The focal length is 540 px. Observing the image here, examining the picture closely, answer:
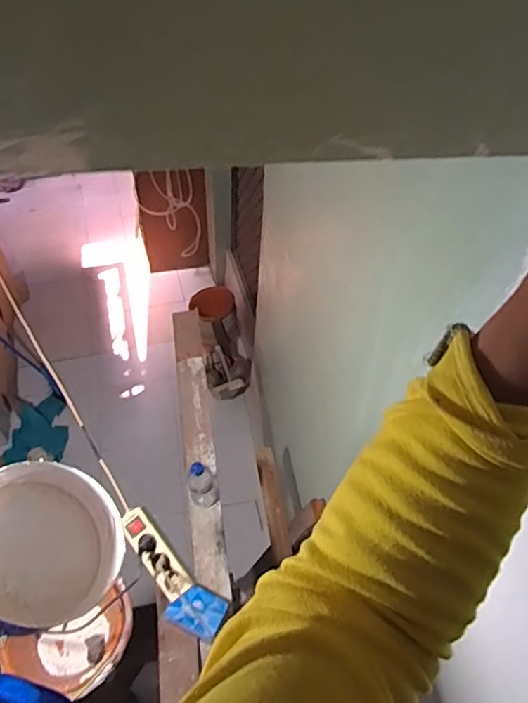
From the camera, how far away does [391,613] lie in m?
0.280

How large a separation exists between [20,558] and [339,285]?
7.039 ft

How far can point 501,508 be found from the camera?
0.902 feet

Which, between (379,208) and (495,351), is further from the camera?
(379,208)

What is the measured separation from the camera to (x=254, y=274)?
2.938 m

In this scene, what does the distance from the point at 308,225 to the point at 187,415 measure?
4.565ft

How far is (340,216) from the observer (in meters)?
2.606

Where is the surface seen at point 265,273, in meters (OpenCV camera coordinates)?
(0.008, -0.406, 2.793)

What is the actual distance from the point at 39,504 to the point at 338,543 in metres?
0.487

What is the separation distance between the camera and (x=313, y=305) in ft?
8.844

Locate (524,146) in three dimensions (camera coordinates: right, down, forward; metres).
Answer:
(0.164, -0.130, 0.339)

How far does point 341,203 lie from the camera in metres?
2.594

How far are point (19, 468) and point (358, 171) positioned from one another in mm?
2252

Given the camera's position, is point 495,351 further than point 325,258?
No

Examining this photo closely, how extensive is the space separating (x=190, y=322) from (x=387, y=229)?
3.717 feet

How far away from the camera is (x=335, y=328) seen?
2621 millimetres

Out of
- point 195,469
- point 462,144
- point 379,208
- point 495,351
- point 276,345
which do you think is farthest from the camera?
point 276,345

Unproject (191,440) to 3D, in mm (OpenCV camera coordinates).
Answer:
(-220, 271, 1640)

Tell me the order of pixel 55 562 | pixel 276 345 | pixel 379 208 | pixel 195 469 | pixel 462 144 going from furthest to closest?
pixel 276 345
pixel 379 208
pixel 195 469
pixel 55 562
pixel 462 144

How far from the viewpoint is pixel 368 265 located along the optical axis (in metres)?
2.535

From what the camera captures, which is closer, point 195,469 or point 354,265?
point 195,469

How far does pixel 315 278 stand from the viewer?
2670 millimetres

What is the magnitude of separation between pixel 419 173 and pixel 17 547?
7.364ft
